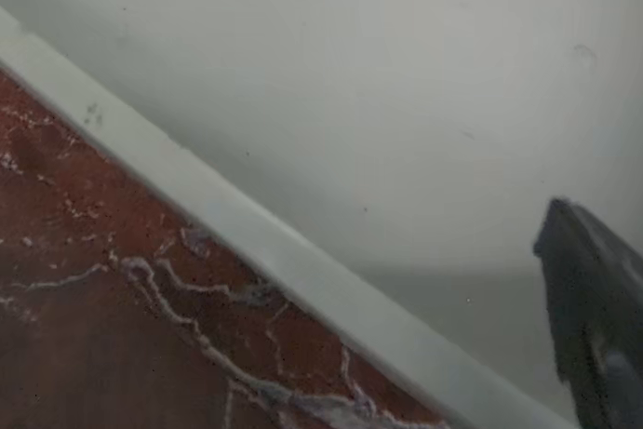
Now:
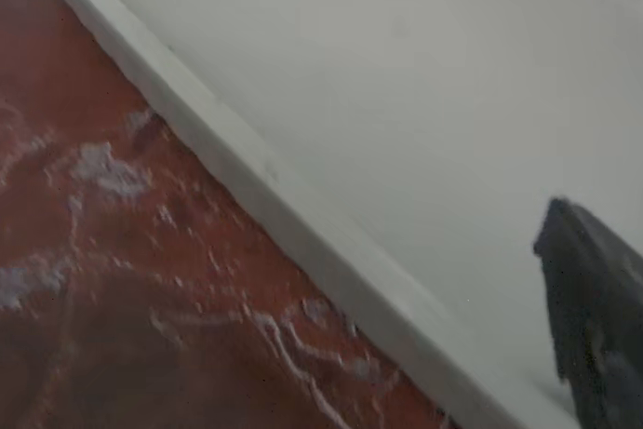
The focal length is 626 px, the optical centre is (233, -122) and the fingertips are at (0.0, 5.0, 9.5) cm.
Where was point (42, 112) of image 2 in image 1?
out of view
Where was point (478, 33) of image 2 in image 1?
out of view
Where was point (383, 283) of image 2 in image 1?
[244, 233]
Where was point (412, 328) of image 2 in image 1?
[284, 285]
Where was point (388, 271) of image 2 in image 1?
[250, 216]
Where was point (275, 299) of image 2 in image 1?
[148, 235]
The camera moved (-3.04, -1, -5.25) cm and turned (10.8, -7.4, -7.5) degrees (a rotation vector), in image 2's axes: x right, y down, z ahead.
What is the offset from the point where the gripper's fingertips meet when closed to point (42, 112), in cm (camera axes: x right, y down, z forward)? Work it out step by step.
Match in image 1: out of view, so can't triangulate
Estimated depth ≈ 26.0 cm
Right of the camera ≈ -7.9 cm
Down from the camera ≈ 9.1 cm
Offset = (right, down, depth) − fingertips = (-7.9, 9.1, 26.0) − (0.0, 5.0, 9.5) = (-7.9, 4.1, 16.5) cm
Between the fingers? no
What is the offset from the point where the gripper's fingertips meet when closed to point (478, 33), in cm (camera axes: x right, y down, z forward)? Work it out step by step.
Match in image 1: out of view, so can't triangulate
Estimated depth ≈ 30.9 cm
Right of the camera ≈ 12.1 cm
Down from the camera ≈ 7.2 cm
Offset = (right, down, depth) − fingertips = (12.1, 7.2, 30.9) − (0.0, 5.0, 9.5) = (12.1, 2.2, 21.4) cm
Between the fingers? no
